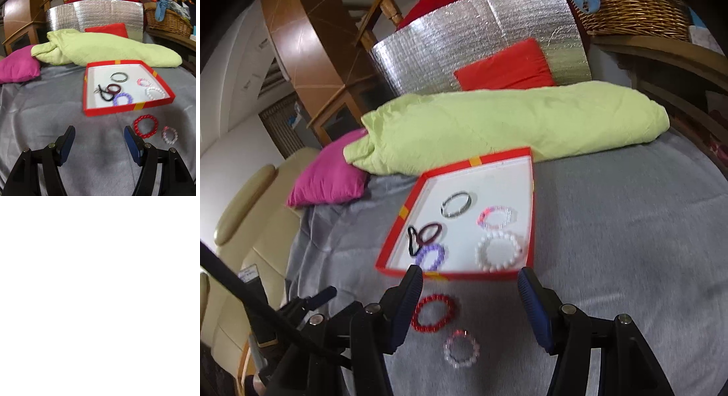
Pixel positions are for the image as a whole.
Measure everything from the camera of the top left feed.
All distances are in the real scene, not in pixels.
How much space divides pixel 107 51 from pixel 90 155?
387 mm

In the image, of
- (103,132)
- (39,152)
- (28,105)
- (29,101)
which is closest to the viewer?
(39,152)

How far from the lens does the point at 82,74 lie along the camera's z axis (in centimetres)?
39.9

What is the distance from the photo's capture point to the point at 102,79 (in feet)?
1.11

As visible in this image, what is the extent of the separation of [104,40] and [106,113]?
325mm

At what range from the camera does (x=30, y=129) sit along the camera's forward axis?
0.20 metres

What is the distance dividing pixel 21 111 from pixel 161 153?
0.41m

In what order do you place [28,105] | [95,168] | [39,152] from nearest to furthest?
[39,152] → [95,168] → [28,105]

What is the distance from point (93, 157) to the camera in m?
0.15

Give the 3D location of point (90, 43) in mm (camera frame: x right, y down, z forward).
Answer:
(-32, -236, 352)

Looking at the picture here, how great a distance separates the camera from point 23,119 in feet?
0.76

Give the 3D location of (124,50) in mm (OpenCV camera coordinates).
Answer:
(119, -217, 373)

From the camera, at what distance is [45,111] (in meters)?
0.25

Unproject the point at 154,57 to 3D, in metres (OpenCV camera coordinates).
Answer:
(0.289, -0.214, 0.376)

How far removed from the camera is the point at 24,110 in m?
0.26

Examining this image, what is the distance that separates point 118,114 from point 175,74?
1.424ft

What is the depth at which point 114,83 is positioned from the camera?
310 mm

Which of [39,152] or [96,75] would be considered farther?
[96,75]

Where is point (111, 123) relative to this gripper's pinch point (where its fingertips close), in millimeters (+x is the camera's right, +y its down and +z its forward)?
(31, 15, 78)

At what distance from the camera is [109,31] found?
2.390 ft

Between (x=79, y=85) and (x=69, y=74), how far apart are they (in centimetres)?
13.1

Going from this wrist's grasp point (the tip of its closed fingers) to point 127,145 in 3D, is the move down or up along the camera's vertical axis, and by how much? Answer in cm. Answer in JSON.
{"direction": "down", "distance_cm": 5.2}

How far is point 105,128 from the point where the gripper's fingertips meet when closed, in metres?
0.08

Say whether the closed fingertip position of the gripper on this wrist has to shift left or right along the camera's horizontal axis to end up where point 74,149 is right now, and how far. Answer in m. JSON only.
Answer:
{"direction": "left", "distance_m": 0.048}

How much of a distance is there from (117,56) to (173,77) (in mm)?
297

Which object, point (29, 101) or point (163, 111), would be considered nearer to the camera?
point (163, 111)

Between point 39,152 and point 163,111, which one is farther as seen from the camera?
point 163,111
